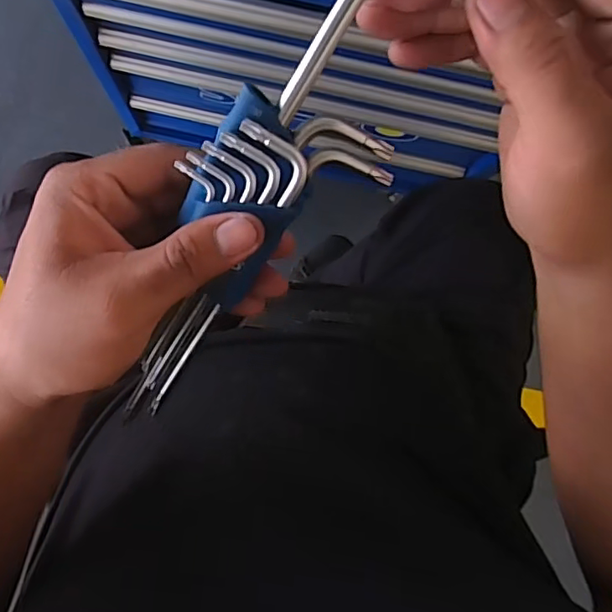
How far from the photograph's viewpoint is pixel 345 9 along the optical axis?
0.633 ft

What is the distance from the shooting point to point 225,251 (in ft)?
0.704

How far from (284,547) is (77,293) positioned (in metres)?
0.151

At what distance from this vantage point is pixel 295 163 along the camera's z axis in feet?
0.695

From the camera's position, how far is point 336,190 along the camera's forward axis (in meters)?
1.223

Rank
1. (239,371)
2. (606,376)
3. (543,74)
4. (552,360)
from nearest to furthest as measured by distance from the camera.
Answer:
(543,74)
(606,376)
(552,360)
(239,371)

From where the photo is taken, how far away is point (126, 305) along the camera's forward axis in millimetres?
205

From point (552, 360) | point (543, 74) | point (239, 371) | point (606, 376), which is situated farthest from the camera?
point (239, 371)

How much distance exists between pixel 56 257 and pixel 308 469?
0.568 feet

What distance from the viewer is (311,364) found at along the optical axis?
38.0cm

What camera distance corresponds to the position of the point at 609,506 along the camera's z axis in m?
0.308

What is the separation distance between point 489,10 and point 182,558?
9.77 inches

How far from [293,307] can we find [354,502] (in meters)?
0.221

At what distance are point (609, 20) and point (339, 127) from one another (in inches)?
3.65

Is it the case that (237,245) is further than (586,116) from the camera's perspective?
Yes

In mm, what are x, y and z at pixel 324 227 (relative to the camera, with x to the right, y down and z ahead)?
(37, -174, 1244)

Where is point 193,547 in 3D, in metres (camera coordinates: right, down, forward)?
(-0.052, 0.107, 0.271)

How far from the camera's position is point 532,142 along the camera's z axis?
0.186 meters

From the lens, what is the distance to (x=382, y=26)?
20.9cm

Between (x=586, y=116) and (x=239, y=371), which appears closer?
(x=586, y=116)

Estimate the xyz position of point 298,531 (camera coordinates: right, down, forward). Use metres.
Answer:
(-0.005, 0.103, 0.283)

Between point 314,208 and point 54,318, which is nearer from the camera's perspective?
point 54,318

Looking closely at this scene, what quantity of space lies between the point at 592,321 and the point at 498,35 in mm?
124
